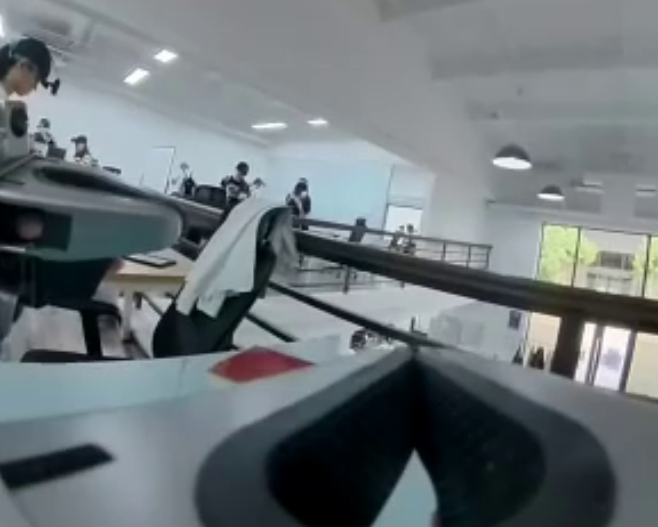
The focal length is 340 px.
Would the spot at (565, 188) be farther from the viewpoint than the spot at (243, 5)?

yes

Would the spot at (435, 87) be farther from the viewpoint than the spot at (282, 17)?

yes

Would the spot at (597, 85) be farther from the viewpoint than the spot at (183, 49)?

yes

